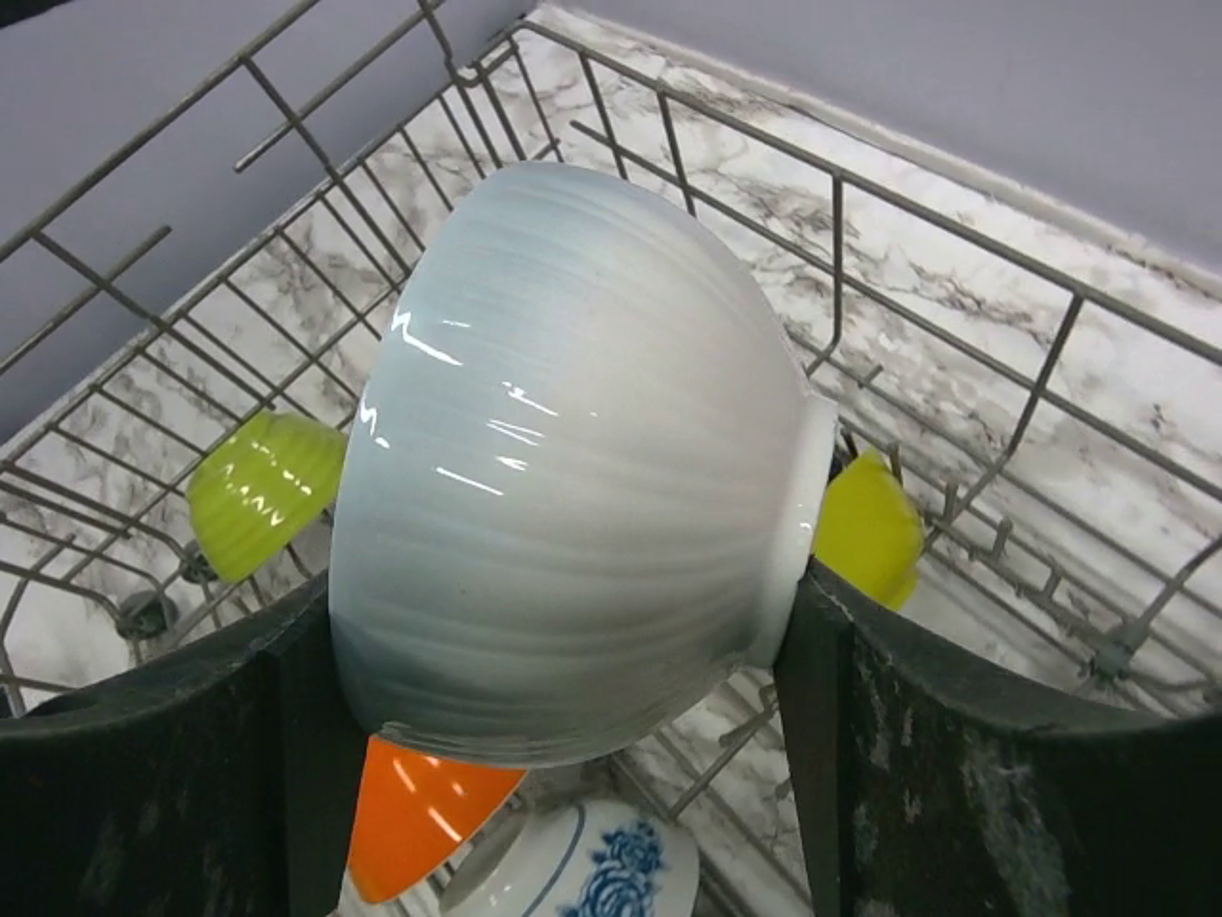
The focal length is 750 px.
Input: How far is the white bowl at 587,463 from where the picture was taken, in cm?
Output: 10.0 centimeters.
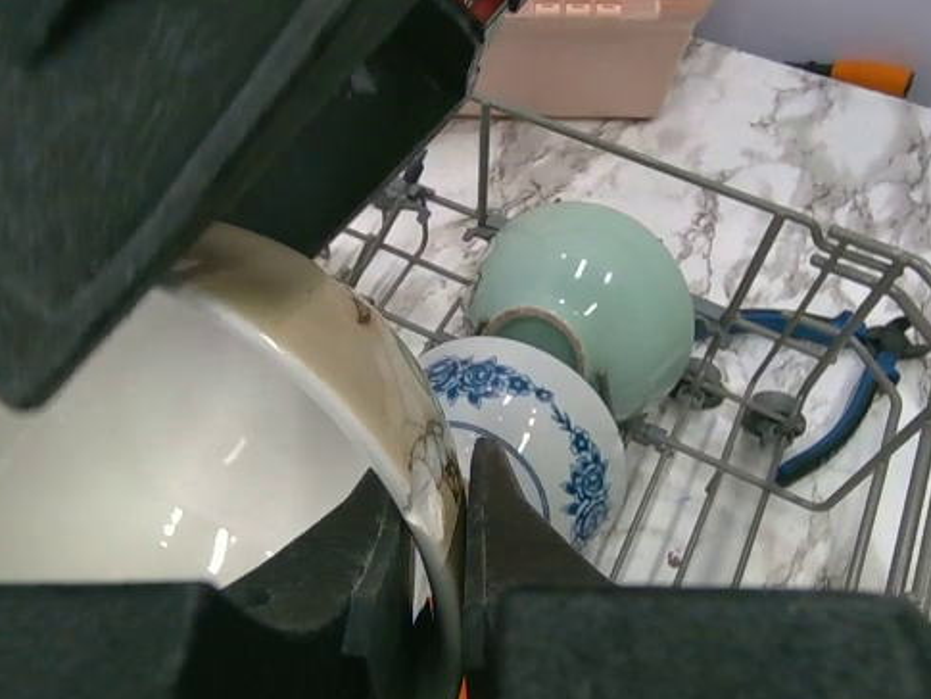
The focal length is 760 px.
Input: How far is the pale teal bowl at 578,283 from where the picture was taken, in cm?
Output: 34.1 centimeters.
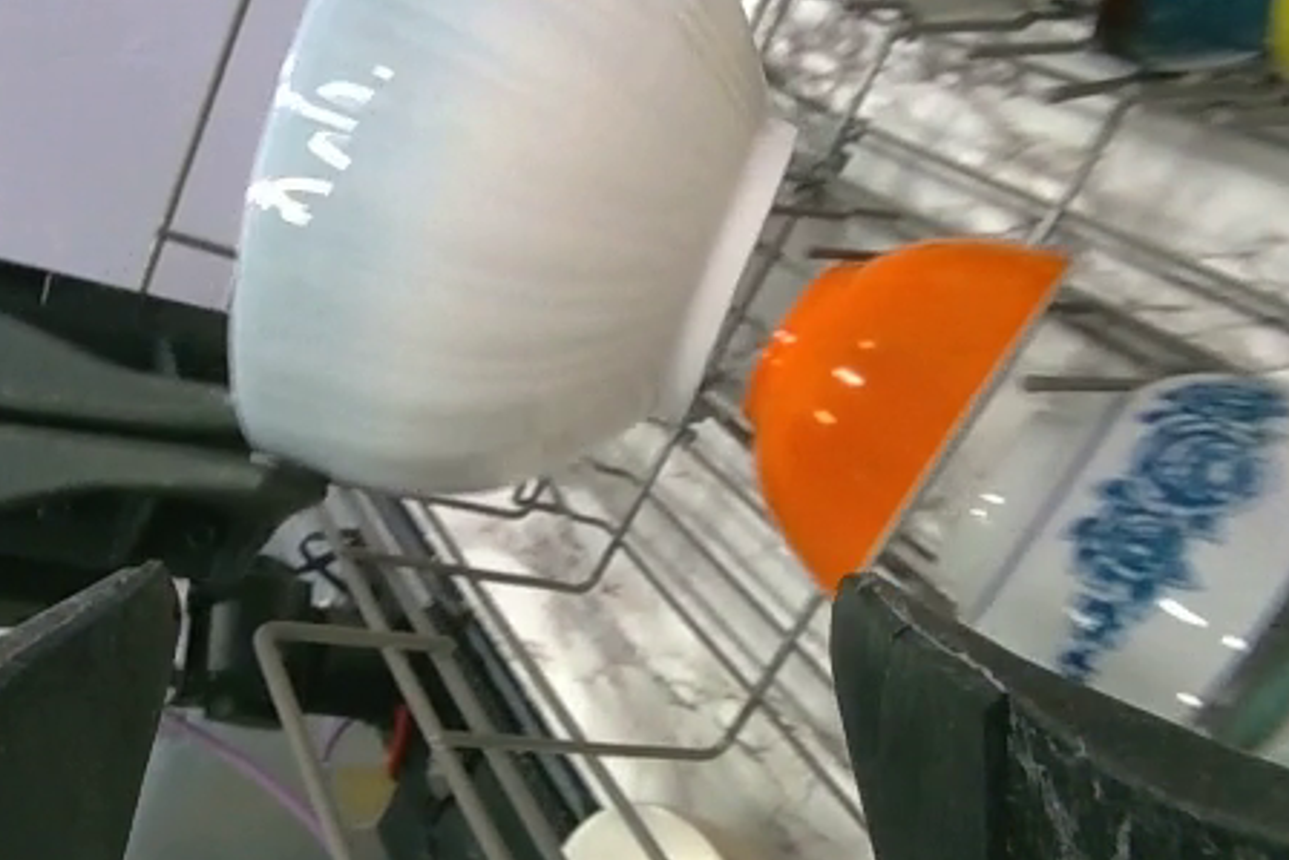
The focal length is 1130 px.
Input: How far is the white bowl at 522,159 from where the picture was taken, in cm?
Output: 15.4 centimeters.
